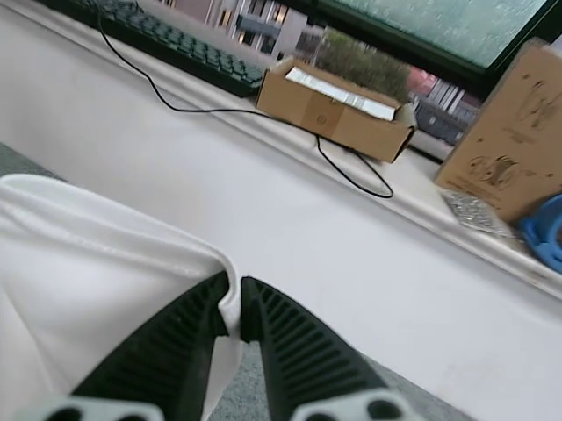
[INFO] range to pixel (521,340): 20.6 in
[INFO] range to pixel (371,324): 23.1 in
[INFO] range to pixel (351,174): 19.6 in
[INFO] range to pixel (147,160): 24.0 in
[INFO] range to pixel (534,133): 18.7 in
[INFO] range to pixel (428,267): 20.7 in
